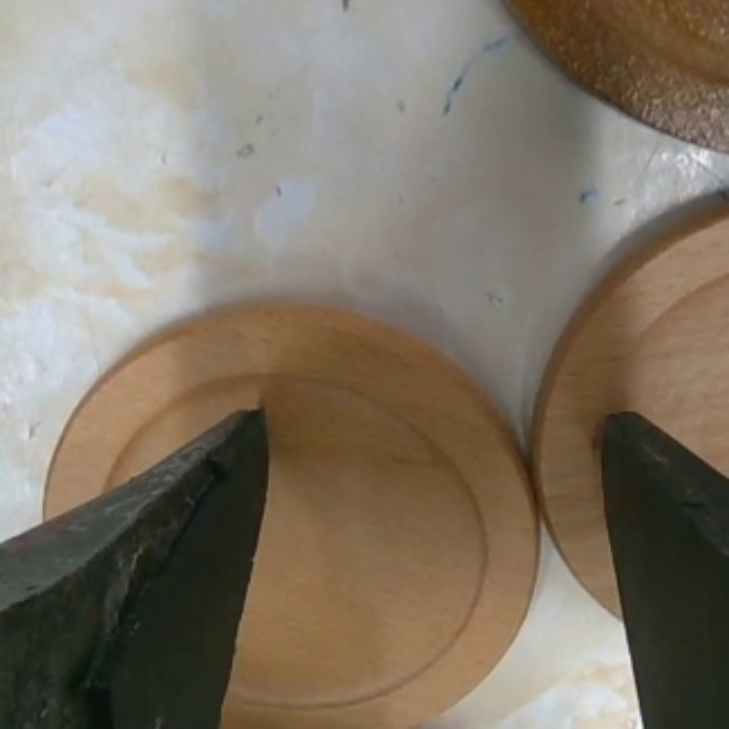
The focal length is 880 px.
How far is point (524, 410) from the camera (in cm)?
15.6
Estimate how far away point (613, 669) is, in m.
0.174
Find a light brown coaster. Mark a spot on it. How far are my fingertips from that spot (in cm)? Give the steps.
Where the fingertips would meet: at (434, 430), depth ≈ 14.9 cm
Light brown coaster: at (394, 573), depth ≈ 16.1 cm
Forward = object depth − fingertip depth = 16.1 − 14.9 = 1.2 cm
Right of the fingertips ≈ -0.8 cm
Down from the fingertips ≈ 2.8 cm
Total distance = √(forward² + right² + down²) = √(1.2² + (-0.8)² + 2.8²) = 3.1 cm
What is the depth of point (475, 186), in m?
0.145
